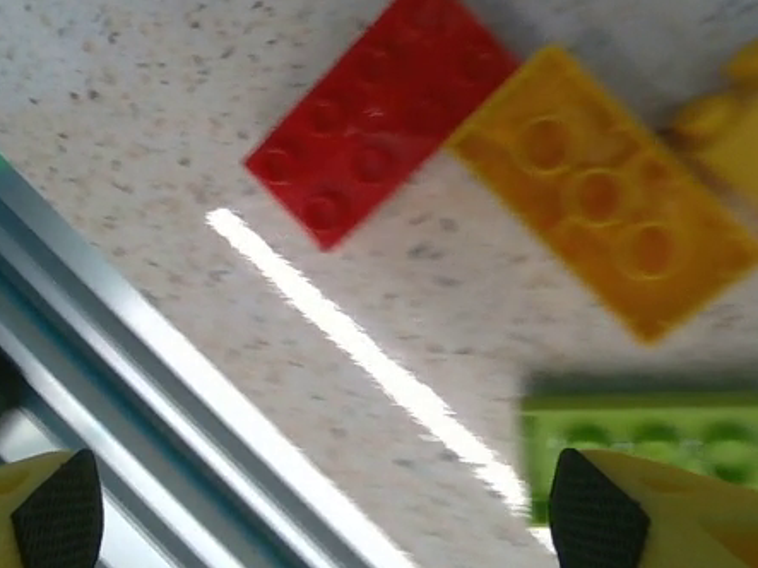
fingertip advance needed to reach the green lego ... 5.0 cm.
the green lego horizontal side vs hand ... Right.
